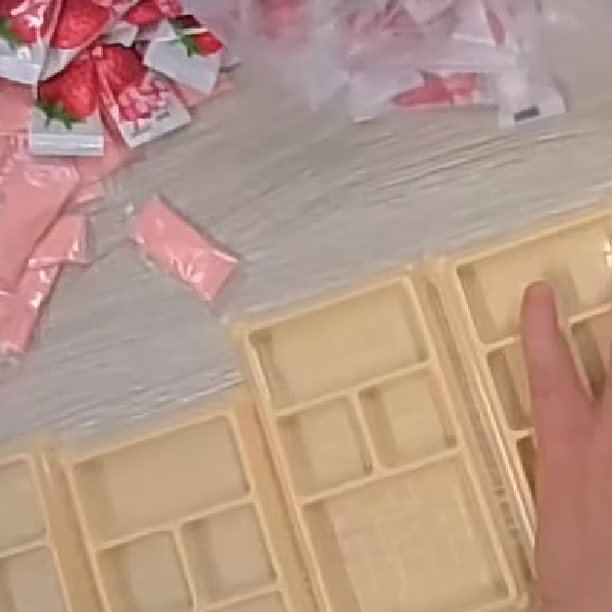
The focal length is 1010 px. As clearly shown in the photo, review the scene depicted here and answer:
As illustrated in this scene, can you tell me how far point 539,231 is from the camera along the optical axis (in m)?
0.38

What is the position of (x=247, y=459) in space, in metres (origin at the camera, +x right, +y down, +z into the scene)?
(-0.022, 0.058, 0.382)

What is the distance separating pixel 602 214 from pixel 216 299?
152mm

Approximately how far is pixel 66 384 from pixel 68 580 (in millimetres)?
75

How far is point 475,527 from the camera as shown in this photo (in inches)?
14.92

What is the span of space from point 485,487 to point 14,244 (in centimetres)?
20.8

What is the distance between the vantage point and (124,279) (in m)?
0.41

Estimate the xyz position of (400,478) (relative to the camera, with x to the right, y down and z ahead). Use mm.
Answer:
(36, 65, 384)

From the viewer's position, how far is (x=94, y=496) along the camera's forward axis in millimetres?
393

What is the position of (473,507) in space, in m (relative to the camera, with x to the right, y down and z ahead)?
(0.063, 0.075, 0.380)

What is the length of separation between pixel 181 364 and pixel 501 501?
0.441ft

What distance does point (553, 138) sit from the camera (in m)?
0.39

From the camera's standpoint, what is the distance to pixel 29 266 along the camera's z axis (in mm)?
407

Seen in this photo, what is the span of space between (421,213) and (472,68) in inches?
2.32

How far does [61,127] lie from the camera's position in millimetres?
397

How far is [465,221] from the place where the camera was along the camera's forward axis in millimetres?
392

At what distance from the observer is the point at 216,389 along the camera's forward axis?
0.40 metres
